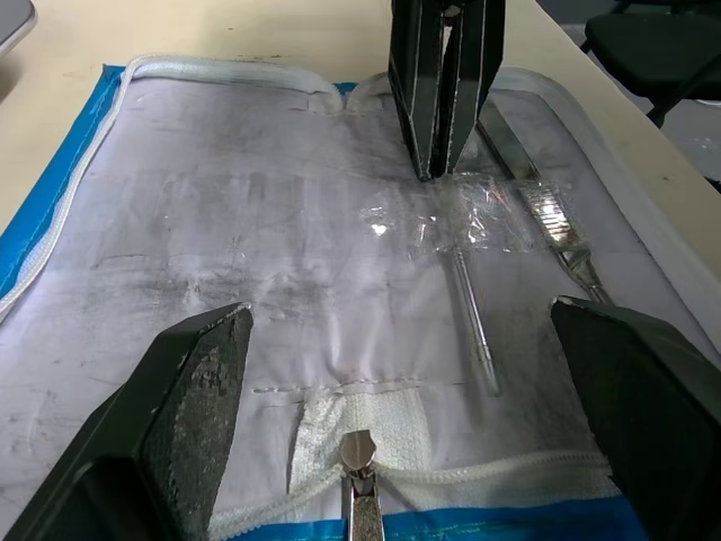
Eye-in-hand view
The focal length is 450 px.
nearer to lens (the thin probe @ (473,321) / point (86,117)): the thin probe @ (473,321)
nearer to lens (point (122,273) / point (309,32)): point (122,273)
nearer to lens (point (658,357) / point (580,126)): point (658,357)
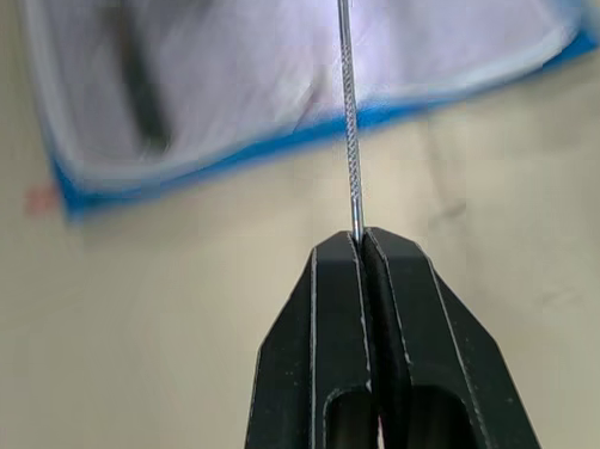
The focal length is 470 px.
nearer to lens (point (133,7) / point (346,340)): point (346,340)
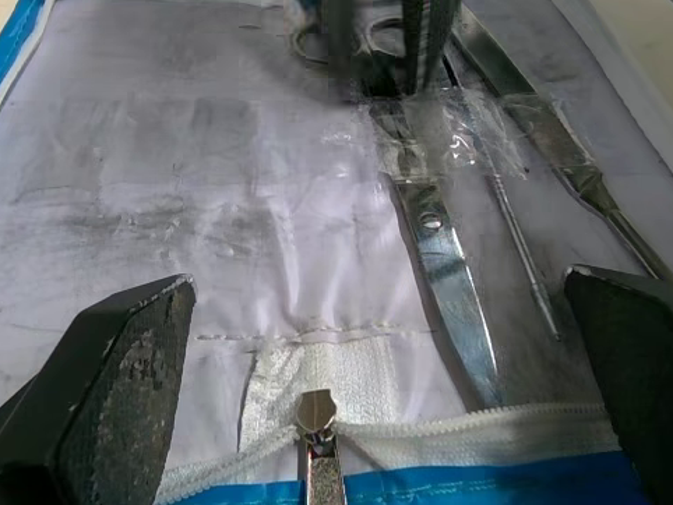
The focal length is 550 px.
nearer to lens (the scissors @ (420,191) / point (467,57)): the scissors @ (420,191)
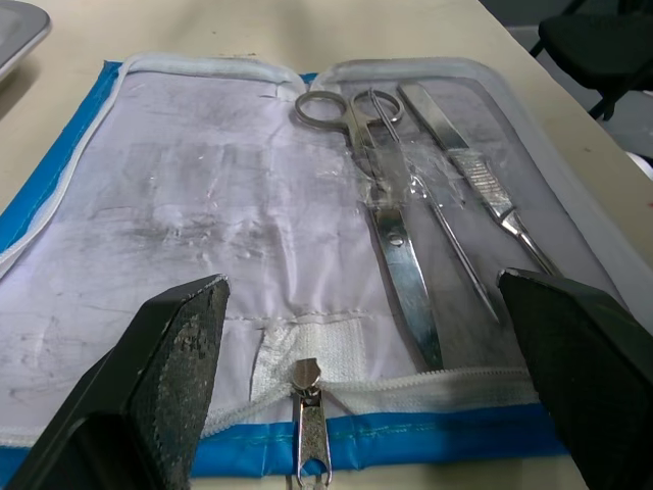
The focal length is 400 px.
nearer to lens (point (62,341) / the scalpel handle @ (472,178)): point (62,341)
